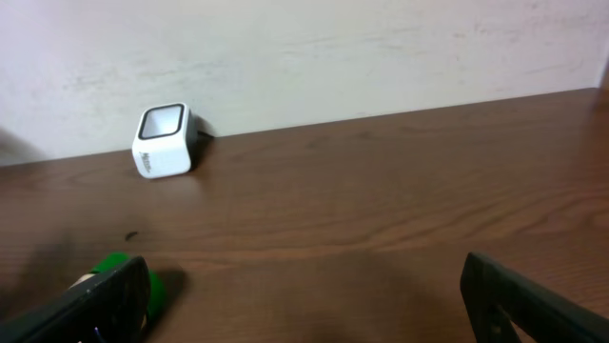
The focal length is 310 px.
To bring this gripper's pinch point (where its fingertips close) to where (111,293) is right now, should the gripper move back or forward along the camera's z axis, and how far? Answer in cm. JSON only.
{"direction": "back", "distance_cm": 2.0}

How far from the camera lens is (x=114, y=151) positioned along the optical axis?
25.16 inches

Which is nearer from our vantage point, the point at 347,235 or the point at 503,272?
the point at 503,272

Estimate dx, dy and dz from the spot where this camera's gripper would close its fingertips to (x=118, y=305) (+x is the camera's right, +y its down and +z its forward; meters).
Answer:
(-0.046, -0.001, -0.017)

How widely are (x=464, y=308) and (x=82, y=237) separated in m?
0.451

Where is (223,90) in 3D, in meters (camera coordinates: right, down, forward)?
(-0.145, -0.148, 0.570)

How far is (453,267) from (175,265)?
0.282 meters

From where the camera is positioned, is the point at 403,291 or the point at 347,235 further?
the point at 347,235

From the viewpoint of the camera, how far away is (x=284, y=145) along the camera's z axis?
0.544m

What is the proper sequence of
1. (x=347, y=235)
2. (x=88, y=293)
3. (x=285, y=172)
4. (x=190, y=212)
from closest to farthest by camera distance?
(x=88, y=293), (x=347, y=235), (x=190, y=212), (x=285, y=172)

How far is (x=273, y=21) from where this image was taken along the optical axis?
0.509 meters

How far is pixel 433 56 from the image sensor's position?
53.5 cm

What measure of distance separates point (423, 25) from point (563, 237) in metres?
0.378

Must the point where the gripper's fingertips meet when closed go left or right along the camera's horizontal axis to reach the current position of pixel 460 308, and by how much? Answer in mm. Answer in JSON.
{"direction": "right", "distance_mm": 127}

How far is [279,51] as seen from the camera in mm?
534

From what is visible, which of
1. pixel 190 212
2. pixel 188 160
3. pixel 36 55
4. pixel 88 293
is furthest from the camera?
pixel 36 55

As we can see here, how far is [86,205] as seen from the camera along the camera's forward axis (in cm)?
47.2

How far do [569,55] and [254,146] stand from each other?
0.573m

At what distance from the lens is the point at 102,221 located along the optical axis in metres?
0.430

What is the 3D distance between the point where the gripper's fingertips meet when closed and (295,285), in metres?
0.208

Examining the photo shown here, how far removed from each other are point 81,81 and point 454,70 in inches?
26.71

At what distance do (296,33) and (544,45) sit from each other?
16.76 inches

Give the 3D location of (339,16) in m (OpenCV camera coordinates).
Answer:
(0.062, -0.252, 0.505)

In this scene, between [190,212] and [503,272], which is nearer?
[503,272]

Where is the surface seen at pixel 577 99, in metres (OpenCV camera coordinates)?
(0.473, -0.121, 0.525)

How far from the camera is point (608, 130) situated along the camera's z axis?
1.419 ft

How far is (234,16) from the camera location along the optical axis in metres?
0.507
